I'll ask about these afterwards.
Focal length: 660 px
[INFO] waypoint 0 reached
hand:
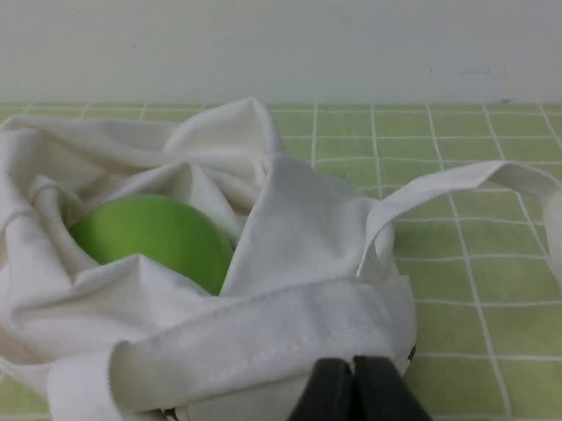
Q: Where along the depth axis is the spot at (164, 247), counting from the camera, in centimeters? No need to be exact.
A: around 28 centimetres
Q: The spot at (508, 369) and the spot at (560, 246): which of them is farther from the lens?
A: the spot at (508, 369)
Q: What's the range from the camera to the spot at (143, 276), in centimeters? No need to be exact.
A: around 26 centimetres
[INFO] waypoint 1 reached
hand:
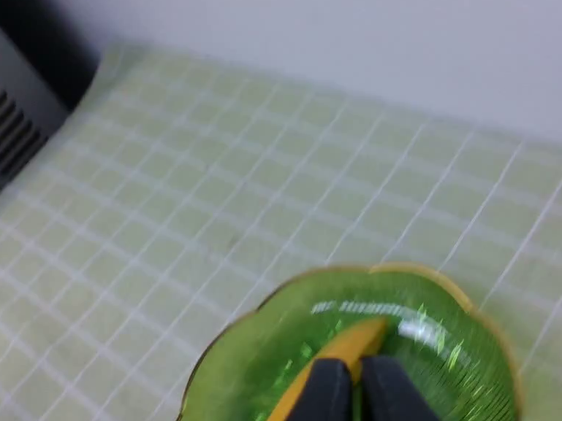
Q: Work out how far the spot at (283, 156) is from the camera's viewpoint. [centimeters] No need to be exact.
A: around 66 centimetres
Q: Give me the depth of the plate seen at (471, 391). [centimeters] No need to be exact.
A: around 41 centimetres
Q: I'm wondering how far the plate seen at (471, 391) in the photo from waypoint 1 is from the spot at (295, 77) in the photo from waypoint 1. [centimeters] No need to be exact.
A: around 41 centimetres
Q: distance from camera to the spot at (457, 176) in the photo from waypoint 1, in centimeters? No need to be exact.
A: around 58 centimetres
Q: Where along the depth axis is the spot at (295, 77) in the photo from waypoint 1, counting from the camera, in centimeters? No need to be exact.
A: around 71 centimetres
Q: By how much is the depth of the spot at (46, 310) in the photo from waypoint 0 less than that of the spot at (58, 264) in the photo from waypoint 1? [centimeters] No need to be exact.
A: 40 centimetres
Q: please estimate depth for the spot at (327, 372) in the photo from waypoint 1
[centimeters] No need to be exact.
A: around 11 centimetres
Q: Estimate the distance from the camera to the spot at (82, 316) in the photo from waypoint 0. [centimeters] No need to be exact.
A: around 25 centimetres
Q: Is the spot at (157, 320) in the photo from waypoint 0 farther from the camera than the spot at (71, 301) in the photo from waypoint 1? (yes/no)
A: no
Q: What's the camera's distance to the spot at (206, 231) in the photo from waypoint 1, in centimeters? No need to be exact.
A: around 62 centimetres
